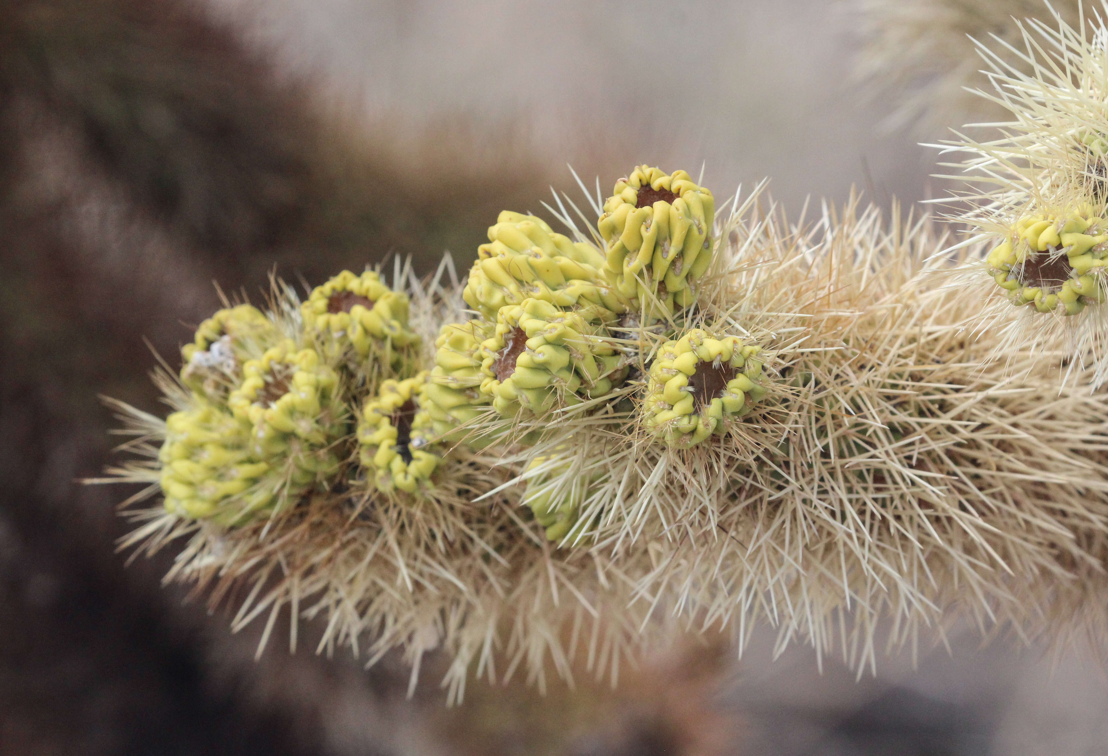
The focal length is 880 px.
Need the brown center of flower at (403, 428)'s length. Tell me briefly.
1.2cm, roughly.
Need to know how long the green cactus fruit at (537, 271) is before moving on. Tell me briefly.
About 2.4cm.
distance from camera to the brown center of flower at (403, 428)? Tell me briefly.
I'd say 17.1cm.
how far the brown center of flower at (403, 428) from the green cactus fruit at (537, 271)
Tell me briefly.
5.2cm
